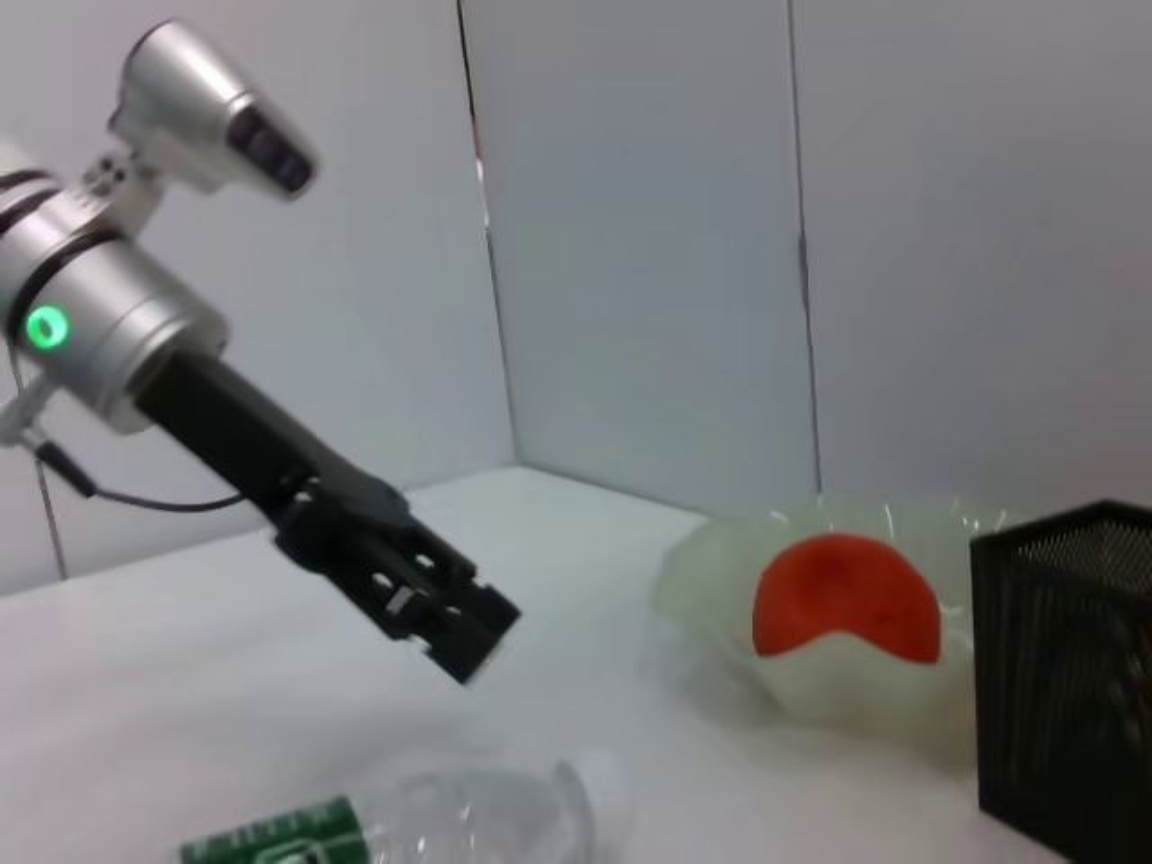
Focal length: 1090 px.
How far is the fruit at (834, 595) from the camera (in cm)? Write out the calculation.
Physical size ~ 8.1 cm
Opposite edges: (758, 591), (936, 601)
Size in the image = sqrt((936 - 758)**2 + (601 - 591)**2) = 178 px
Distance from the camera = focal length * physical size / size in the image = 1090 * 8.1 / 178 = 49.6 cm
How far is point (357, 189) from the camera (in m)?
0.923
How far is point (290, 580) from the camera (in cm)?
77.1
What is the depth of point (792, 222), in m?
0.680
